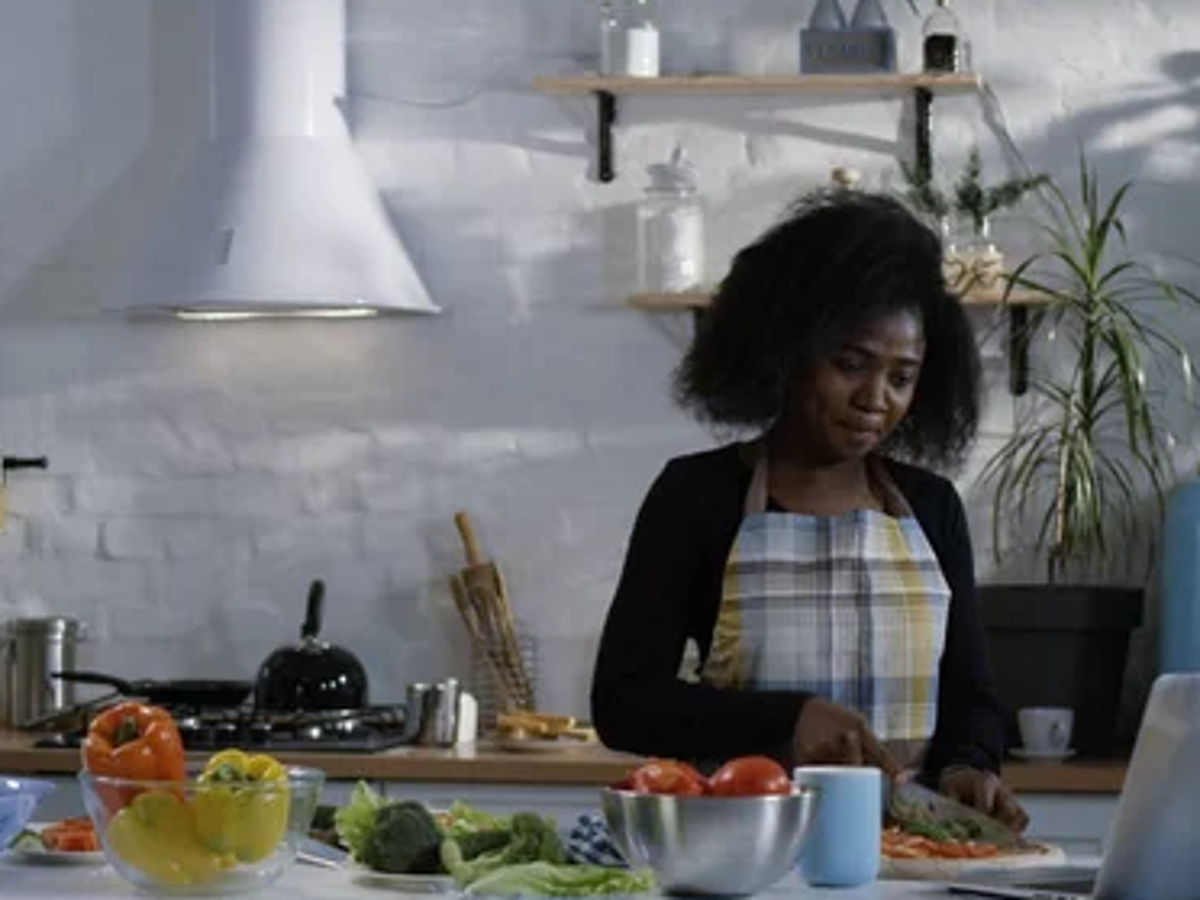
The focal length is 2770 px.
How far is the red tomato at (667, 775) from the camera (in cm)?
258.8
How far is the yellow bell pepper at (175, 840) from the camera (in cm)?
260.0
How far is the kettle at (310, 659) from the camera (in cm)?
507.0
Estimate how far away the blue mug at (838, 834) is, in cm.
268.9
